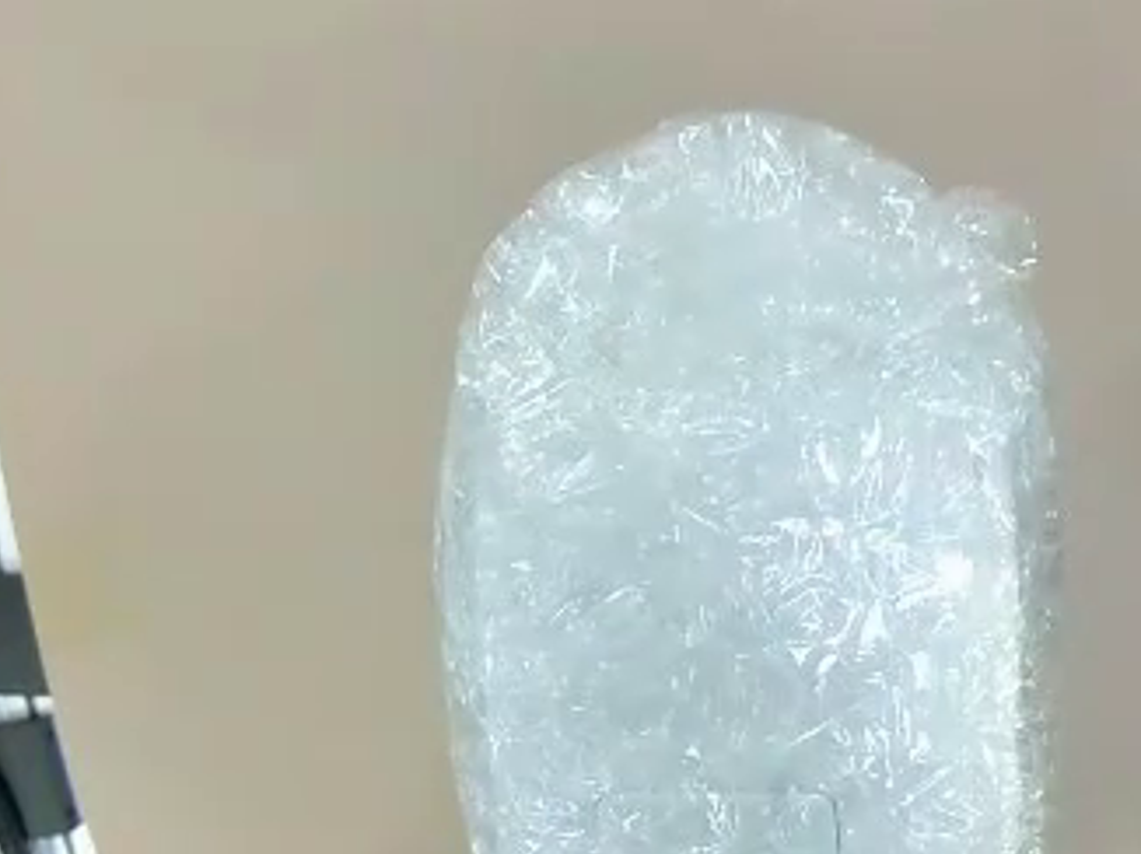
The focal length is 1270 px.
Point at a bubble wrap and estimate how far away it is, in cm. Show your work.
Pixel: (750, 530)
Endpoints: (456, 740), (1044, 740)
Size in pixels = 1044 - 456 = 588 px
Actual size ~ 4.7 cm
Depth = focal length * actual size / size in pixels = 1270 * 4.7 / 588 = 10.2 cm
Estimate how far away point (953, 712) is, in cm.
9.6
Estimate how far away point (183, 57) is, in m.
0.395
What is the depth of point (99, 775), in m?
0.432
